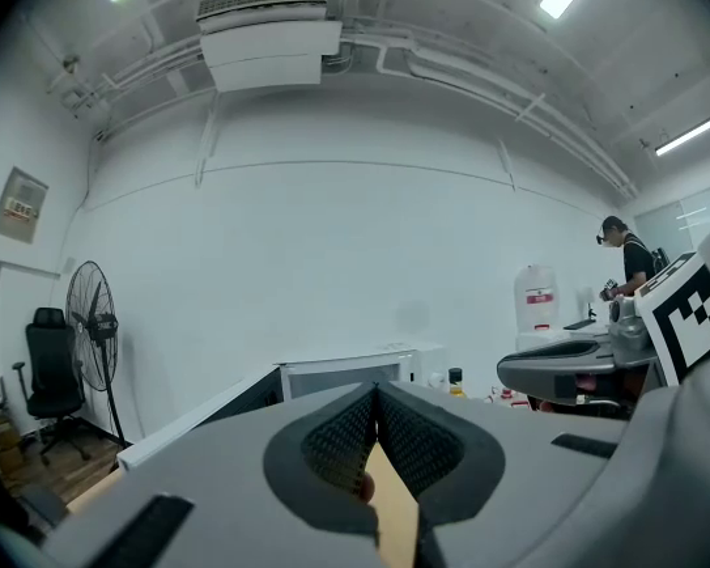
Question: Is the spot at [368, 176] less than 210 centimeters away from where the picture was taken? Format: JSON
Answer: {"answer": true}

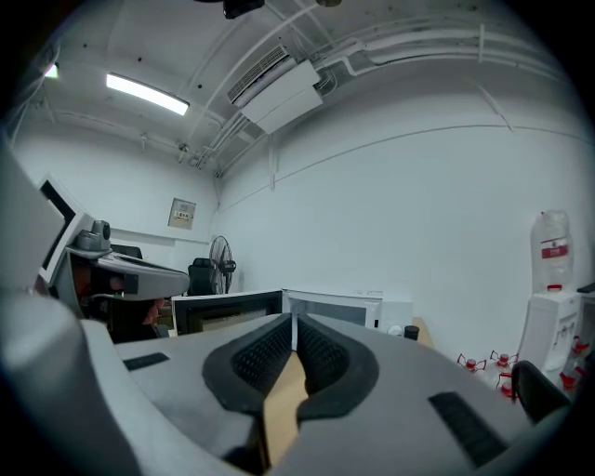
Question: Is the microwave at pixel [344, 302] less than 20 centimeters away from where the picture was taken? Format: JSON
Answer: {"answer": false}

